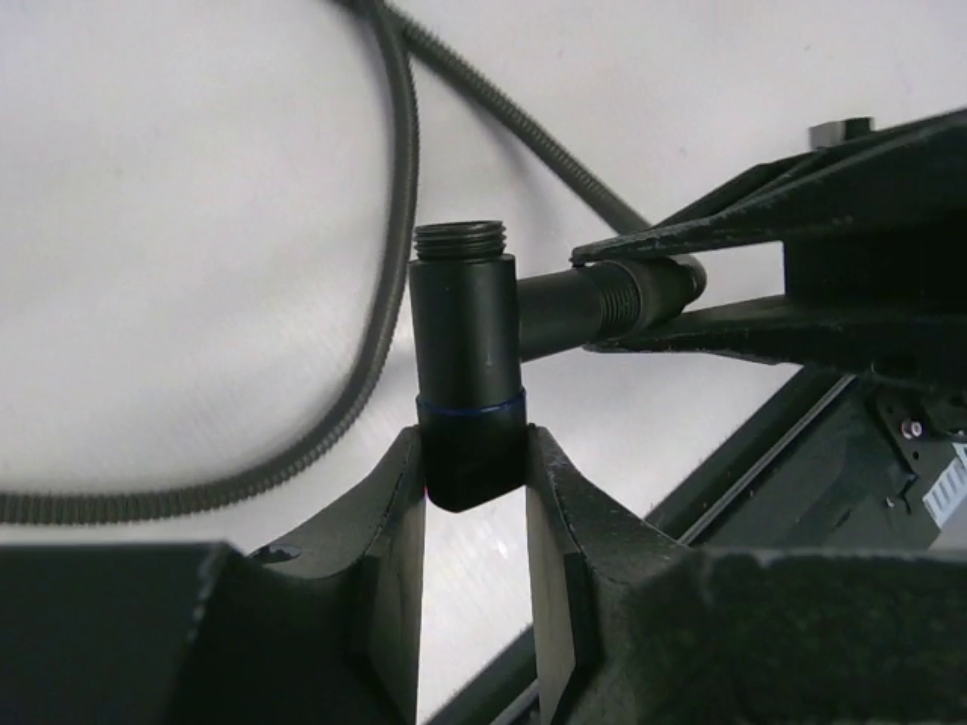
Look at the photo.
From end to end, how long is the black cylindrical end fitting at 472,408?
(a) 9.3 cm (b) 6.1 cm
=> (b) 6.1 cm
